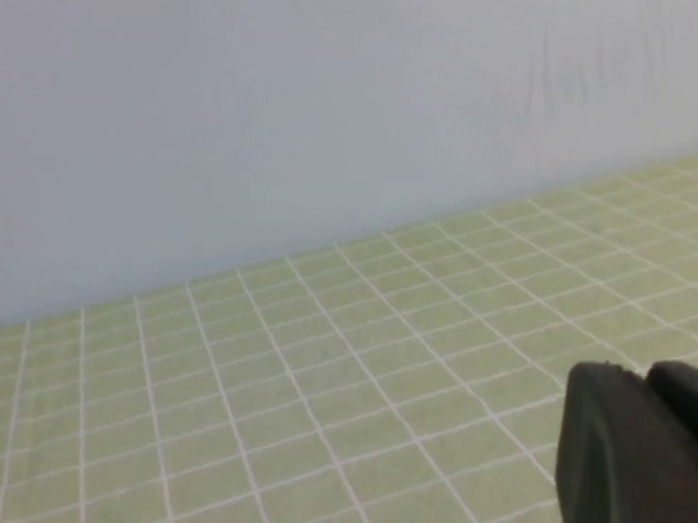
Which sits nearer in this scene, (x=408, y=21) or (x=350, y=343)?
(x=350, y=343)

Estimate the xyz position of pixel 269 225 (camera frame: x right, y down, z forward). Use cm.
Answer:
(-7.4, -3.4, 77.7)

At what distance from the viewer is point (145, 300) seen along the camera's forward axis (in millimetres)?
745

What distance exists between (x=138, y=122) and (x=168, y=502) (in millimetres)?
361

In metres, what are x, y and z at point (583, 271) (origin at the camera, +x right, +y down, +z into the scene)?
(0.173, 0.007, 0.633)

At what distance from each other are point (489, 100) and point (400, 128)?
0.288 ft

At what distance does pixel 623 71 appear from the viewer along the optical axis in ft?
2.65

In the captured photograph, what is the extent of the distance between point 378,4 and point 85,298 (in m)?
0.37

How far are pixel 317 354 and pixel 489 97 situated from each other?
329mm

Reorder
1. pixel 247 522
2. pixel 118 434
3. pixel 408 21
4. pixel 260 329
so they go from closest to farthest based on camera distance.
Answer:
1. pixel 247 522
2. pixel 118 434
3. pixel 260 329
4. pixel 408 21

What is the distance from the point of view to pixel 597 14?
780mm

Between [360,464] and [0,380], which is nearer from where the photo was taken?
[360,464]

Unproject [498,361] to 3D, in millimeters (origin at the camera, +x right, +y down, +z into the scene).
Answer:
(95, 63, 539)

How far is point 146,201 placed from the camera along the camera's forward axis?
0.74m

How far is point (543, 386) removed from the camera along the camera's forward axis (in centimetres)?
50.6

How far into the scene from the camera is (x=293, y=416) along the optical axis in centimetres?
52.4

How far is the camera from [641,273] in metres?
0.61

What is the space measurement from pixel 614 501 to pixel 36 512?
466mm

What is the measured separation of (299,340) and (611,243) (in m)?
0.26

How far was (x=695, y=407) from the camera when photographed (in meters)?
0.10

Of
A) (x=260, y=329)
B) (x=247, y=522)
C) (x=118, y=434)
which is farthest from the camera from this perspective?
(x=260, y=329)

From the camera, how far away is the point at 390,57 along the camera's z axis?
0.75m

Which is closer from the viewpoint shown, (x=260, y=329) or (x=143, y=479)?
(x=143, y=479)
